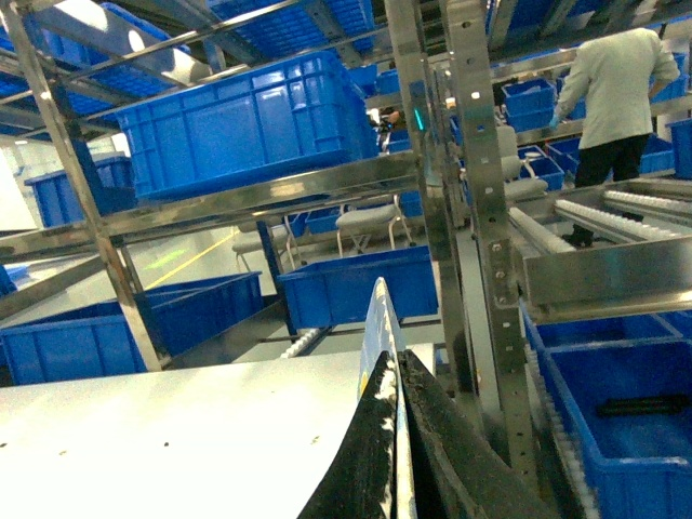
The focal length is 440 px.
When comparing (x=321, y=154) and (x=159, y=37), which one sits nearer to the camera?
(x=321, y=154)

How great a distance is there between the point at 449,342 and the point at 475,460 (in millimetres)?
740

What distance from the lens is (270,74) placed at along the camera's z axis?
2.292 feet

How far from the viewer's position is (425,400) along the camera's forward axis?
0.257 feet

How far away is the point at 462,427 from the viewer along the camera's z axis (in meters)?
0.072

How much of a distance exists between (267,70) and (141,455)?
0.638 metres

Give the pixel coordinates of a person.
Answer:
[616, 97]

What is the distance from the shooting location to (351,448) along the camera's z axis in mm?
68

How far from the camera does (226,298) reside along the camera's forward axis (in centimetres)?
137.7

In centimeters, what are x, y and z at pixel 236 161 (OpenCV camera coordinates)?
(-20.5, -17.9, 73.3)

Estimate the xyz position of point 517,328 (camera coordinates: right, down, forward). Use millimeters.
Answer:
(282, 107, 768)

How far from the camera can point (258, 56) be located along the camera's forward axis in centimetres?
111.9

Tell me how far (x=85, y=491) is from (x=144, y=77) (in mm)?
1005

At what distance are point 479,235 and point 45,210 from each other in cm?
116.7

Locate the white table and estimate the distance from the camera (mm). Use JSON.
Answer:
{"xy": [163, 433], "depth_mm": 711}

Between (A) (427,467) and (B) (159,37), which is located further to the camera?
(B) (159,37)

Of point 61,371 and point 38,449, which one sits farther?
point 61,371

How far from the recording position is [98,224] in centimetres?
82.2

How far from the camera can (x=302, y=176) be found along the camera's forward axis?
71.0 centimetres
